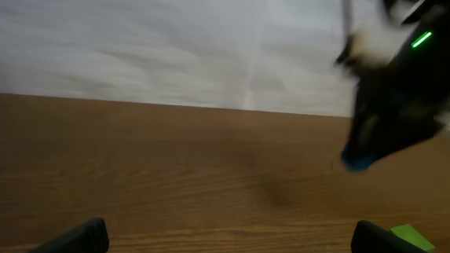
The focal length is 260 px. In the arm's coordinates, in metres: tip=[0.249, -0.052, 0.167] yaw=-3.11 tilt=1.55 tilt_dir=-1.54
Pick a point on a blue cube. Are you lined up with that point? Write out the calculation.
Blue cube: at (363, 163)
Spot straight below the gripper: below the picture
Offset right in the picture ≈ 0.153 m
Offset up in the picture ≈ 0.180 m
Picture right, in the arm's axes = (cos(yaw), sin(yaw)) = (cos(-3.11), sin(-3.11)) = (-1.000, -0.032)
Picture up, in the arm's axes = (-sin(yaw), cos(yaw)) = (0.032, -1.000)
Move = offset right × picture right + offset up × picture up = 0.153 × (-1.000, -0.032) + 0.180 × (0.032, -1.000) = (-0.147, -0.185) m
Goal = tip + move = (0.249, -0.052) + (-0.147, -0.185) = (0.102, -0.237) m
Length of the move = √((-0.147)² + (-0.185)²) = 0.236 m
Lined up (within 0.02 m)? 0.236 ≥ 0.02, so no
